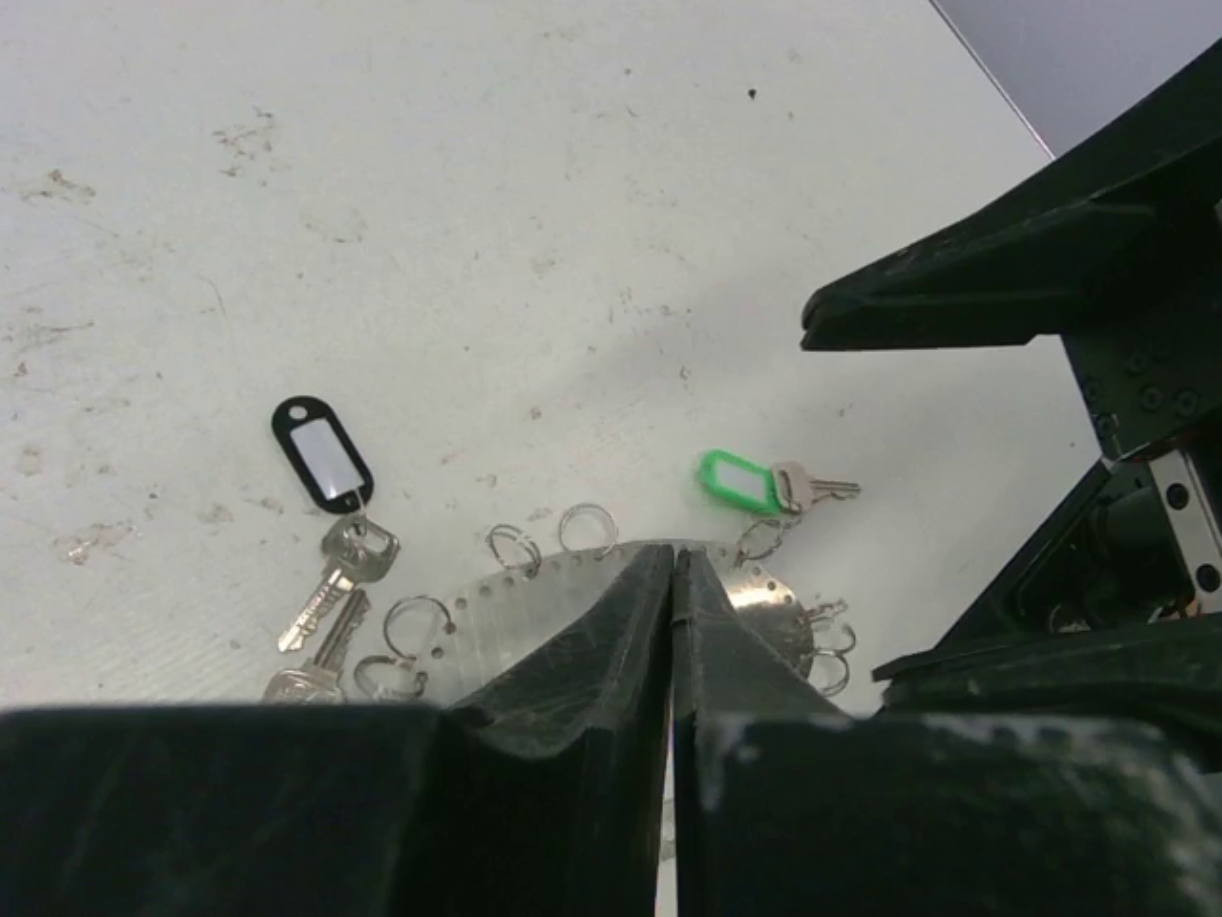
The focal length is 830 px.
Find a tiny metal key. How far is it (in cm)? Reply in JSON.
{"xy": [800, 488], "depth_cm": 39.5}
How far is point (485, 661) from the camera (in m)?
0.296
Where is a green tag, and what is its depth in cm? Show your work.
Position in the image: (739, 482)
Opposite edges: (699, 465), (776, 498)
Size in pixels = √((776 − 699)² + (498 − 465)²) = 84 px
Physical size ≈ 4.0 cm
Distance = focal length × physical size / size in pixels = 830 × 4.0 / 84 = 39.5 cm
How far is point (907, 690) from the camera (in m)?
0.152
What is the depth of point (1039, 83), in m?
0.662
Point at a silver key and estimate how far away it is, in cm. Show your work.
Position in the image: (356, 545)
Opposite edges: (292, 649), (375, 525)
Size in pixels = √((375 − 292)² + (649 − 525)²) = 149 px
Physical size ≈ 5.0 cm
Distance = focal length × physical size / size in pixels = 830 × 5.0 / 149 = 27.9 cm
